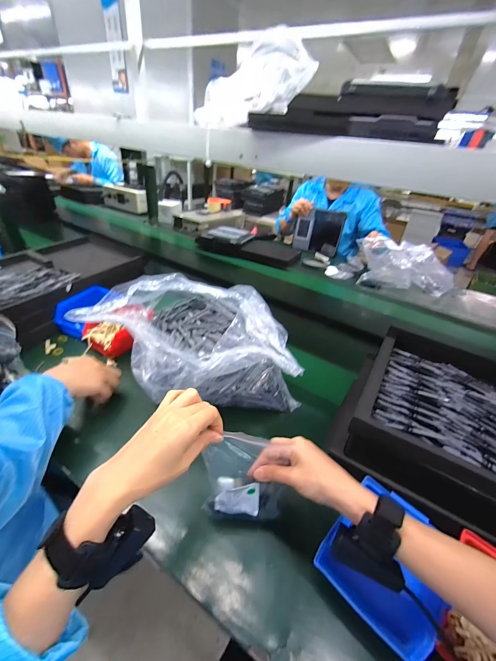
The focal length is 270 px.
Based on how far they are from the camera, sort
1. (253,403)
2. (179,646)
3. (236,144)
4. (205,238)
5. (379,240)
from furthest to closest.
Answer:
(205,238) → (379,240) → (179,646) → (253,403) → (236,144)

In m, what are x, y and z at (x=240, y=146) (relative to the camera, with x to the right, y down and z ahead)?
(-0.012, -0.301, 0.446)

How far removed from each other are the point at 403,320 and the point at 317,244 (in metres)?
0.63

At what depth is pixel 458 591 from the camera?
8.89 inches

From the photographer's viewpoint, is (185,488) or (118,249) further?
(118,249)

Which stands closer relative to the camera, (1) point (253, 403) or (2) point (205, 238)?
(1) point (253, 403)

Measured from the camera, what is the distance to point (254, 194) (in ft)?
8.10

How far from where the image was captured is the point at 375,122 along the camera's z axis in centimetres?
63.3

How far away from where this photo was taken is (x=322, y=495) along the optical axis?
0.991ft

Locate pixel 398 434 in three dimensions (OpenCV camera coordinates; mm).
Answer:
(199, 139, 362)

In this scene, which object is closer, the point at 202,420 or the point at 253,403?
the point at 202,420

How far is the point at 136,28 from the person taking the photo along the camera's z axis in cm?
110.9

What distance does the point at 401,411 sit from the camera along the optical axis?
0.40 m

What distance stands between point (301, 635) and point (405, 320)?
43.08 inches

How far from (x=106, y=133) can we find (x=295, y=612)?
1937mm

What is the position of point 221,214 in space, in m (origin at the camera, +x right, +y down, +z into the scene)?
(-0.153, -0.665, 1.556)

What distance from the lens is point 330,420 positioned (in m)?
0.56

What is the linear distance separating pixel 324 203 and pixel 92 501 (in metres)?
1.57

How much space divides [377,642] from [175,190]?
2.03 metres

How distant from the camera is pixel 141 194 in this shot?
1639 mm

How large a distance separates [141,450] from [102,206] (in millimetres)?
2020

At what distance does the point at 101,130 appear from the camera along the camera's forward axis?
141.4cm

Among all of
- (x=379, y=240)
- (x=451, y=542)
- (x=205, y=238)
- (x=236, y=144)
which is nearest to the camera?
(x=451, y=542)
